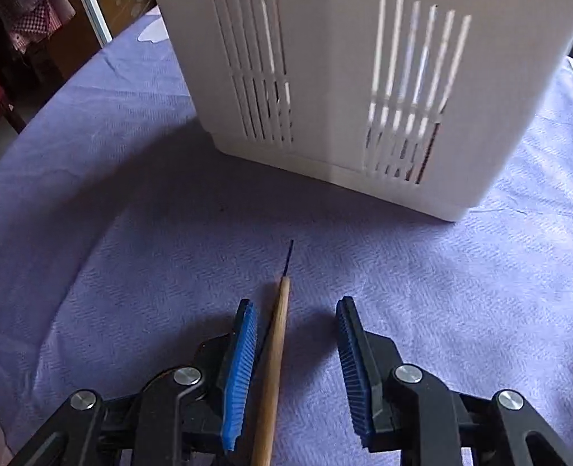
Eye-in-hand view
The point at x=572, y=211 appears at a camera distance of 13.9 centimetres.
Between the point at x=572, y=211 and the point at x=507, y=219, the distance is 4.9 centimetres.
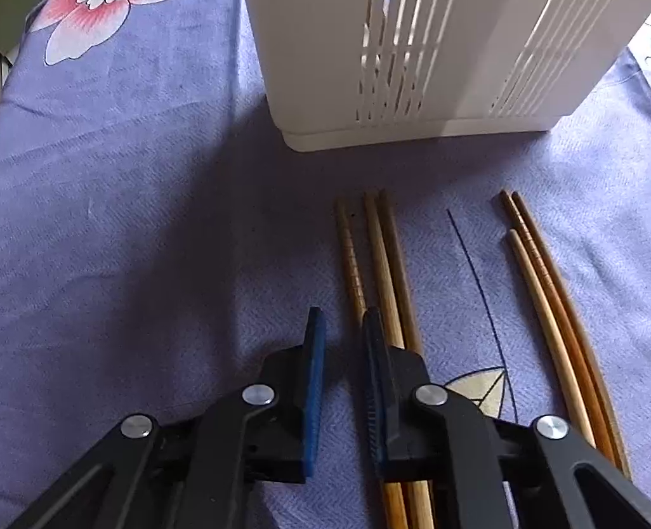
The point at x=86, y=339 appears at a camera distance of 13.7 centimetres.
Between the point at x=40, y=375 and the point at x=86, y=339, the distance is 3.3 centimetres.
